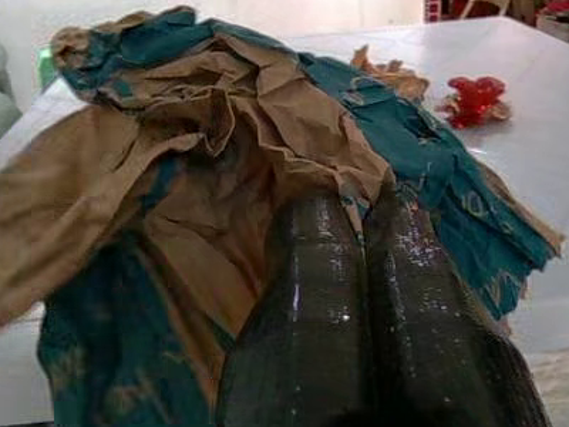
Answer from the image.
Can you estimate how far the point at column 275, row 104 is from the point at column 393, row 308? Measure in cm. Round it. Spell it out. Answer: six centimetres
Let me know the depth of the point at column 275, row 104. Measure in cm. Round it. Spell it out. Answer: twelve centimetres
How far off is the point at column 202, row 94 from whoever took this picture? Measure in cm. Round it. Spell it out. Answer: twelve centimetres
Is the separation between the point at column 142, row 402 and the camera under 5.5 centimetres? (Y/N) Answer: N
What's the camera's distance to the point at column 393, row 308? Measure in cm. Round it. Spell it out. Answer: seven centimetres
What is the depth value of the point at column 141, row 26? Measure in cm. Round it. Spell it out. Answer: fourteen centimetres
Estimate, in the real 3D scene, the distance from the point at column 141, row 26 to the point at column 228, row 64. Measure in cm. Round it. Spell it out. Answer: three centimetres
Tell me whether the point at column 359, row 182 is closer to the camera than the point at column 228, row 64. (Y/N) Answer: Y
